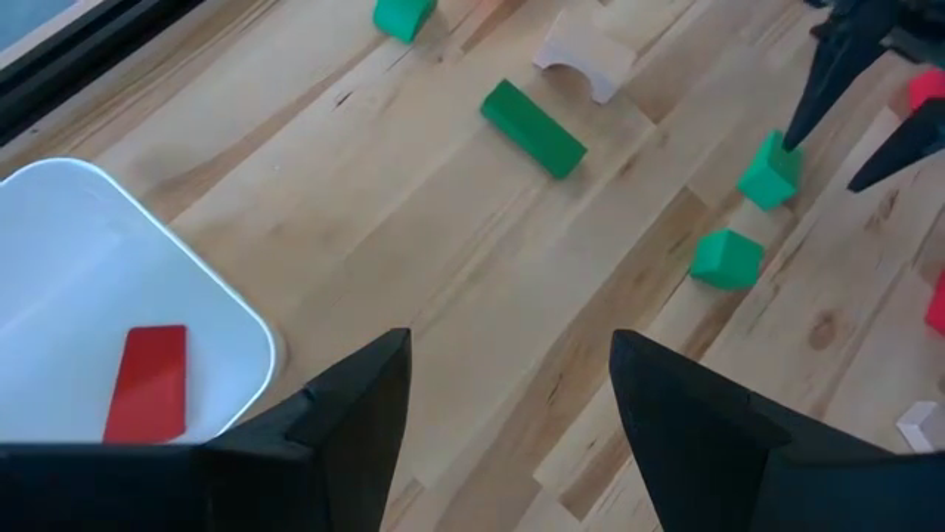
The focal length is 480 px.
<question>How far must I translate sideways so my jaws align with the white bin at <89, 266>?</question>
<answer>Left: 23.2 centimetres</answer>
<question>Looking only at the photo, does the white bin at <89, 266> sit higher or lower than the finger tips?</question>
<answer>Higher</answer>
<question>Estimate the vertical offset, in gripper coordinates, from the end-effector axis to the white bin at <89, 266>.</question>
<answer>Down: 3.5 centimetres</answer>
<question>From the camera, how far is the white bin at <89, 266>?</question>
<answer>27.1 centimetres</answer>
